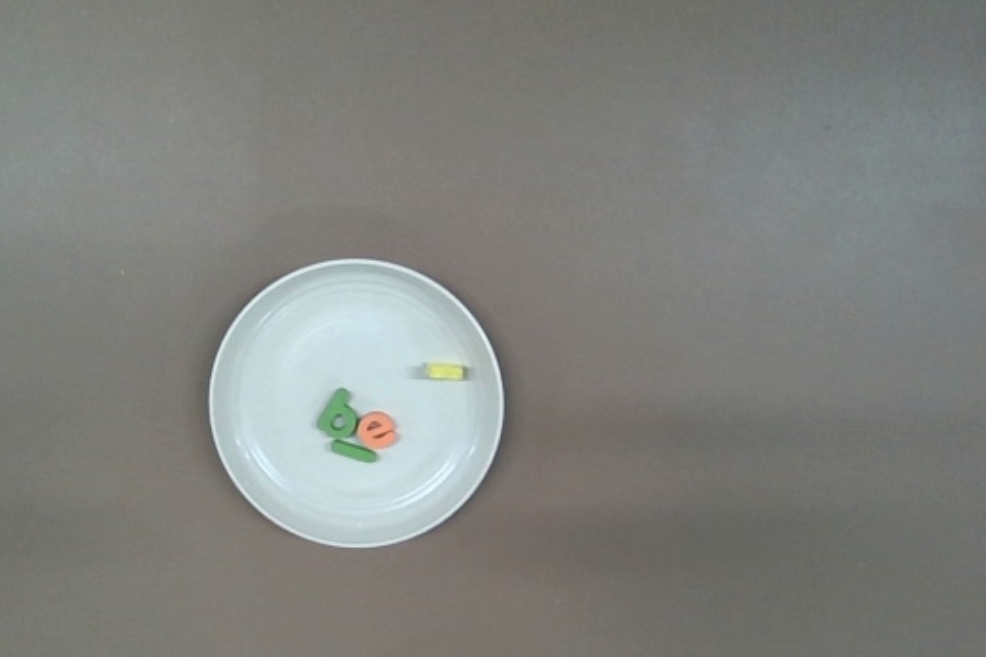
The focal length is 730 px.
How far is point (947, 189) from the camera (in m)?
0.485
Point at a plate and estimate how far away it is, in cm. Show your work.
Position in the image: (359, 325)
Edges: (210, 403), (503, 403)
Apparent span = 503 − 210 = 293 px
True span ≈ 19.7 cm
Distance from the camera = focal length × true span / apparent span = 730 × 19.7 / 293 = 49.1 cm
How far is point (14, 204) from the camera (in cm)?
48.6
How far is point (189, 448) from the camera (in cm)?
52.2
